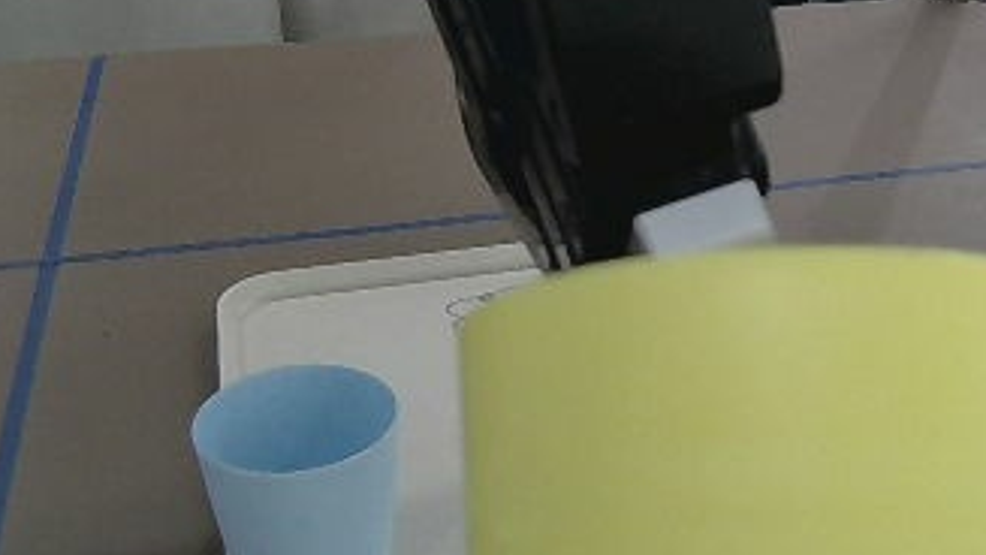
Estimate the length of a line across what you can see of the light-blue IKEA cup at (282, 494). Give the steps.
Actual span ~ 6.7 cm
Edges: (209, 494), (393, 494)
Span in pixels = 393 - 209 = 184 px
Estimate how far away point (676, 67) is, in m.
0.18
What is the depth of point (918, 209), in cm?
91.3
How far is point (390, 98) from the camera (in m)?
1.09
